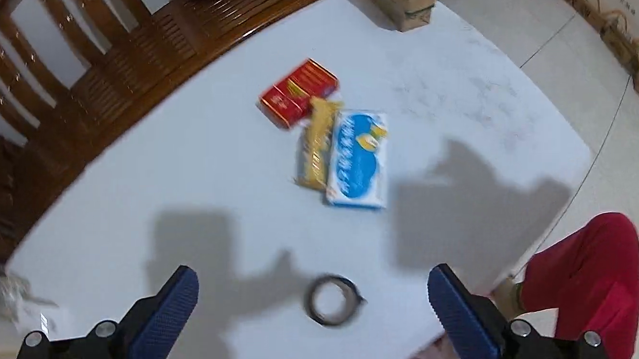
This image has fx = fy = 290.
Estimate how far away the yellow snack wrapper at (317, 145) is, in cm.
32.9
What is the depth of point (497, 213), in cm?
28.7
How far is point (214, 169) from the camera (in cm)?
35.7
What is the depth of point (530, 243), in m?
0.270
